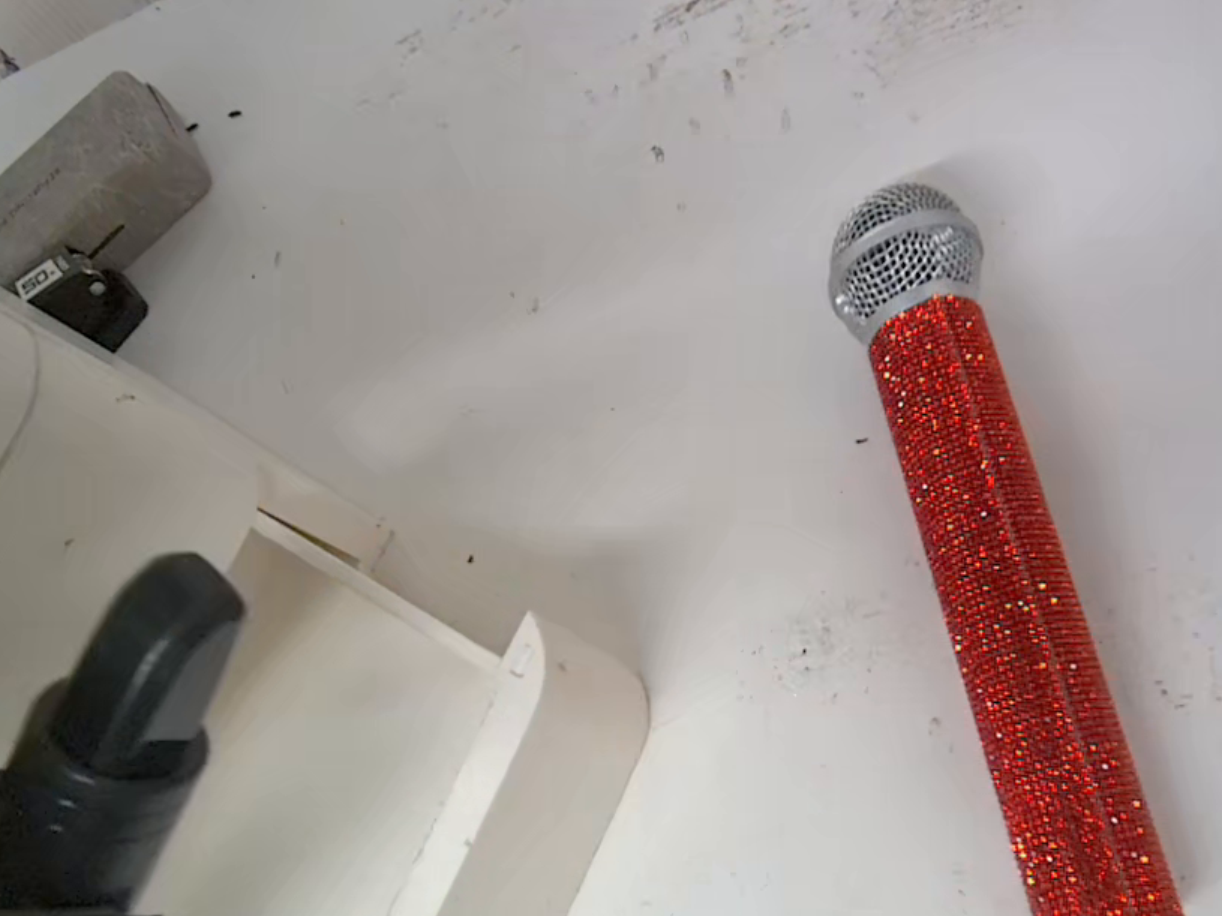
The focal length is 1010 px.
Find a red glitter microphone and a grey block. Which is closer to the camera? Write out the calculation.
Red glitter microphone: pixel (901, 281), depth: about 31.6 cm
Grey block: pixel (111, 174), depth: about 46.2 cm
Depths: 31.6 < 46.2
Closer to the camera: red glitter microphone
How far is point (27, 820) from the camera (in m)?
0.202
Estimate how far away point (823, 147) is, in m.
0.391
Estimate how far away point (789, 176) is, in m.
0.392
